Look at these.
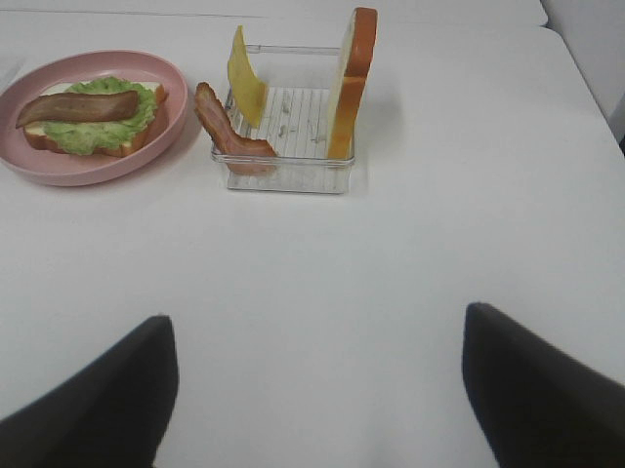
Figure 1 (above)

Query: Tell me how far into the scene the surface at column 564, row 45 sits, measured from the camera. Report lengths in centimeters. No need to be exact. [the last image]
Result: About 64 cm.
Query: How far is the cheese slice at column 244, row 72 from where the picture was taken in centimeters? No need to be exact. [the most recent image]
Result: 53 cm from the camera.
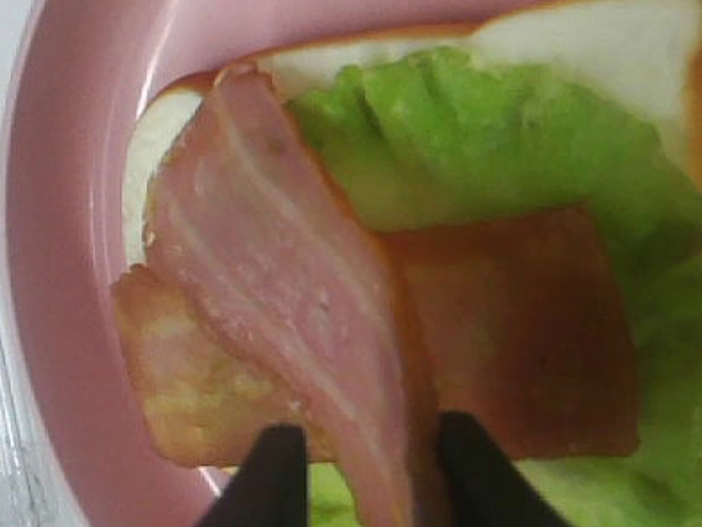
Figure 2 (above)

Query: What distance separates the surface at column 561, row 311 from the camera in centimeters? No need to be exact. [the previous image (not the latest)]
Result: That's 39 cm.
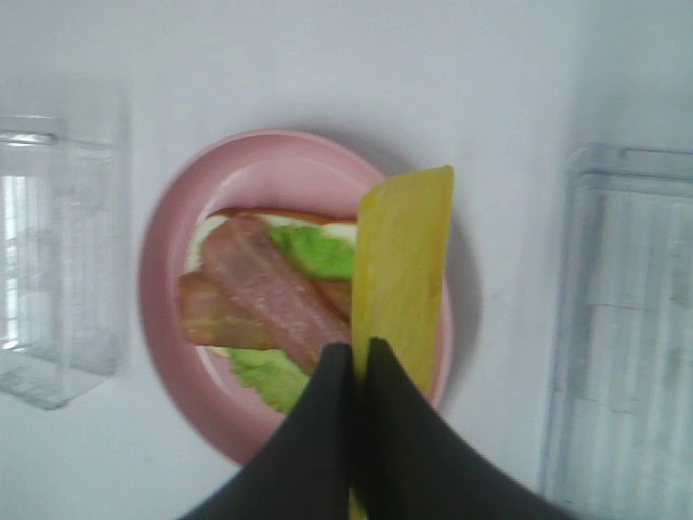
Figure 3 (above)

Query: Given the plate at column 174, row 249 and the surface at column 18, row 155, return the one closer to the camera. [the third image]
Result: That's the plate at column 174, row 249.
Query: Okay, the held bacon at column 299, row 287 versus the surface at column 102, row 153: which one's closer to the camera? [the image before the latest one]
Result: The held bacon at column 299, row 287 is closest.
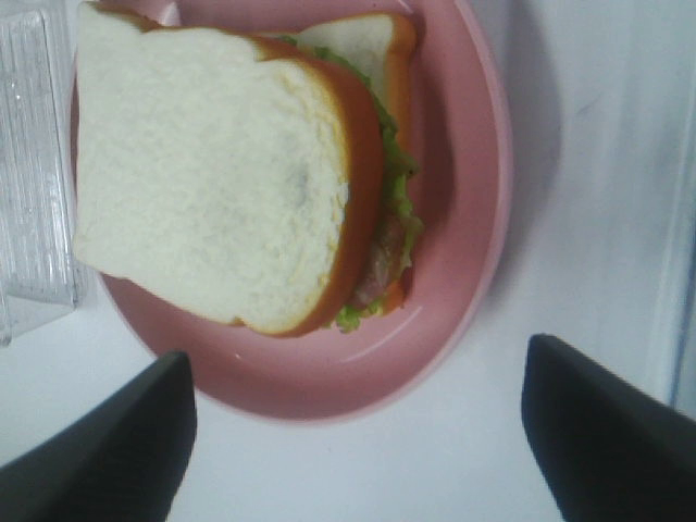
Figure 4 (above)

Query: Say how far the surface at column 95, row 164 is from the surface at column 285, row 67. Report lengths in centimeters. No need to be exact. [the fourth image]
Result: Somewhere around 9 cm.
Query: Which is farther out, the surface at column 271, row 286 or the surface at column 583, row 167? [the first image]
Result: Looks like the surface at column 583, row 167.
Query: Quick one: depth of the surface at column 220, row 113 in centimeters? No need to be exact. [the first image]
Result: Around 46 cm.
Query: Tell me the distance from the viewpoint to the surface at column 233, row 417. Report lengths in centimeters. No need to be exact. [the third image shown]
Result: Depth: 35 cm.
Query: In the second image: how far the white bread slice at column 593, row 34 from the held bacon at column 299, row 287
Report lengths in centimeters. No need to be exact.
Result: The distance is about 6 cm.
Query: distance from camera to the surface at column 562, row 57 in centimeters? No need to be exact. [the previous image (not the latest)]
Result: Approximately 27 cm.
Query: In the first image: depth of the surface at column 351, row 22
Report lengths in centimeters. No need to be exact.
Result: It's 43 cm away.
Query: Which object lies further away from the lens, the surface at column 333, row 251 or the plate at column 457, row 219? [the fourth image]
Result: Farther: the plate at column 457, row 219
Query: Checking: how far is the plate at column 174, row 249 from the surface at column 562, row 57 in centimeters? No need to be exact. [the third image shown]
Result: That's roughly 25 cm.
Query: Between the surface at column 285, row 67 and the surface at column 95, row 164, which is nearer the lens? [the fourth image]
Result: The surface at column 285, row 67 is closest.
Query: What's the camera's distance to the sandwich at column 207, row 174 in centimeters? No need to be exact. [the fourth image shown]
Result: Close to 19 cm.
